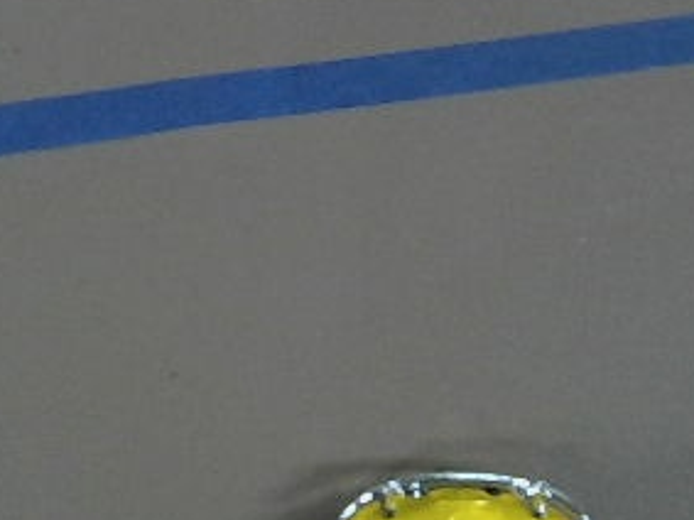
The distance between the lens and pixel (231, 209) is twenty-one centimetres.
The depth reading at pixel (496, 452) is twenty centimetres.
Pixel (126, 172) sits twenty-one centimetres from the camera.
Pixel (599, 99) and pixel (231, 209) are seven centimetres apart.
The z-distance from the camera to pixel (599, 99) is twenty-two centimetres.
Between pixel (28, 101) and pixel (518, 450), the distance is eleven centimetres.
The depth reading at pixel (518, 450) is twenty centimetres.
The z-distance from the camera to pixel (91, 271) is twenty centimetres.
